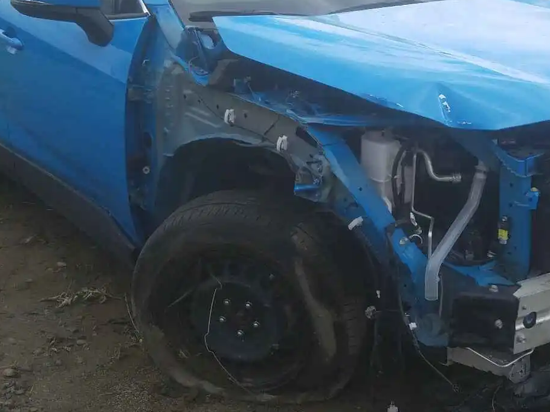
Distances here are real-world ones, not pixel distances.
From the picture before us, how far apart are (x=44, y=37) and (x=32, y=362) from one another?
4.55 feet

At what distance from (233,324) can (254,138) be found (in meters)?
0.68

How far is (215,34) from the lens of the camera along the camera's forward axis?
2808mm

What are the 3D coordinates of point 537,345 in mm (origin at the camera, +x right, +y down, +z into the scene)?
(768, 408, 2322)

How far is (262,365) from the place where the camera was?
2.91 meters

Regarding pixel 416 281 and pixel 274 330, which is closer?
pixel 416 281

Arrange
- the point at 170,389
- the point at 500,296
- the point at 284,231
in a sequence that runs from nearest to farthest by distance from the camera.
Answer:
the point at 500,296
the point at 284,231
the point at 170,389

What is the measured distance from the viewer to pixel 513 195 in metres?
2.26

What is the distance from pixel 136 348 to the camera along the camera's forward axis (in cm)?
347

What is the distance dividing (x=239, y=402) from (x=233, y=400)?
1.0 inches

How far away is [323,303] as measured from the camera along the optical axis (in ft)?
8.63

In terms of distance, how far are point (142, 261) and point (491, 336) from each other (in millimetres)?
1365

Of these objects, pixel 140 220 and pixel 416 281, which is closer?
pixel 416 281

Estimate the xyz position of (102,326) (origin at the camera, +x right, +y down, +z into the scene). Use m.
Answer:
(-0.77, 0.54, 3.68)

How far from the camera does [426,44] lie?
102 inches

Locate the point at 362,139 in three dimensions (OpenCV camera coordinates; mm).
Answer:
(271, -207, 2456)

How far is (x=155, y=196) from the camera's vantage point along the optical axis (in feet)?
10.6

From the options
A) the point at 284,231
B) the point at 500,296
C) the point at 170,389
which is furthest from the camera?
the point at 170,389

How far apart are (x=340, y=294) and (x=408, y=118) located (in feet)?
2.07

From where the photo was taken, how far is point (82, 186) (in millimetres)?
3595

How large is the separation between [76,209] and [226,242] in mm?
1173

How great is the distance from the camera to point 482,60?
2443 millimetres

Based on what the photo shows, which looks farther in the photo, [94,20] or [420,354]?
[94,20]
